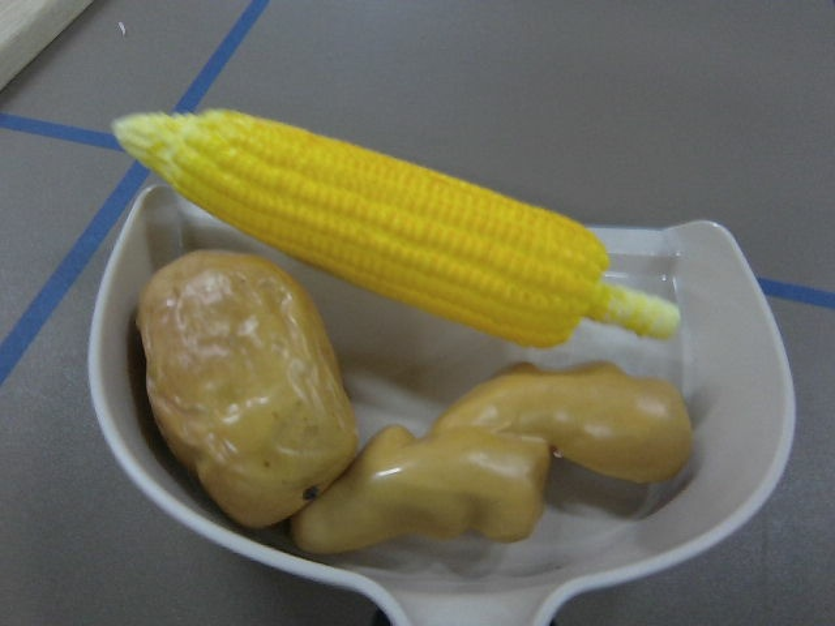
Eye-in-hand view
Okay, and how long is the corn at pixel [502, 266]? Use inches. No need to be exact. Looks like 8 in.
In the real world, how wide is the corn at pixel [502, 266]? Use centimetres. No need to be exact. Something like 5 cm.
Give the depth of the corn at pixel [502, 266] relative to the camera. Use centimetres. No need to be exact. Depth: 20 cm.
